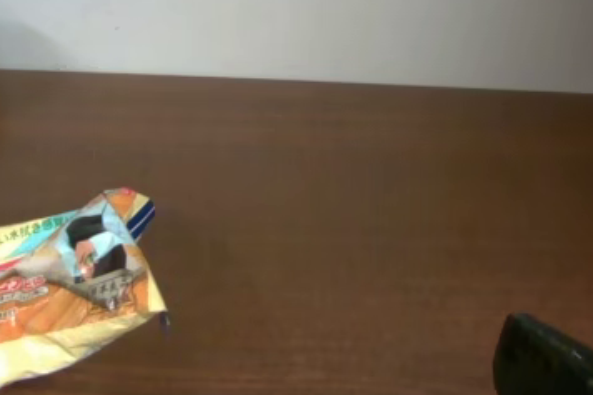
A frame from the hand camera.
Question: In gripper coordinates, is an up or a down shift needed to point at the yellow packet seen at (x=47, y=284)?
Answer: Down

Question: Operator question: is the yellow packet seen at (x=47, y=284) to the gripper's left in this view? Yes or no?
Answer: Yes

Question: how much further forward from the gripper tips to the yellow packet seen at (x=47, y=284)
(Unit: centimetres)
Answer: 13.9 centimetres

